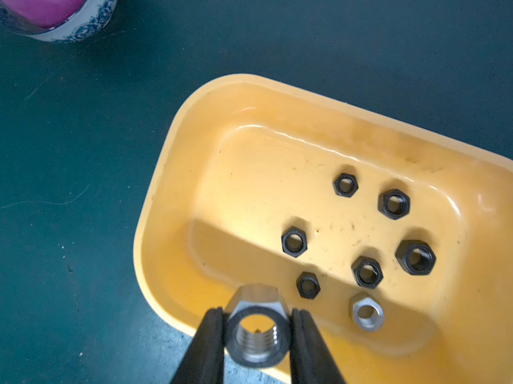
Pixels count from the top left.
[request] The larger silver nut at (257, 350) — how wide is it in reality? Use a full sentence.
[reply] Side to side, the width of the larger silver nut at (257, 350) is about 2.2 cm.
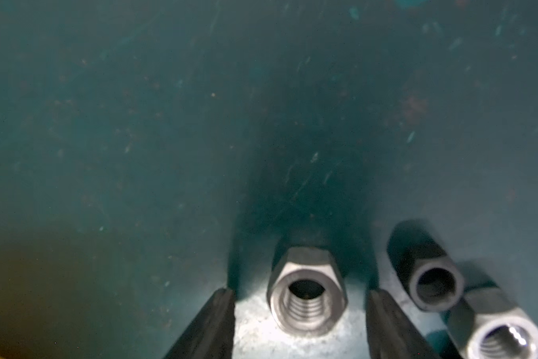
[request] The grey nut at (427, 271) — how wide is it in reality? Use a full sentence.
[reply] Side to side, the width of the grey nut at (427, 271) is about 1.7 cm.
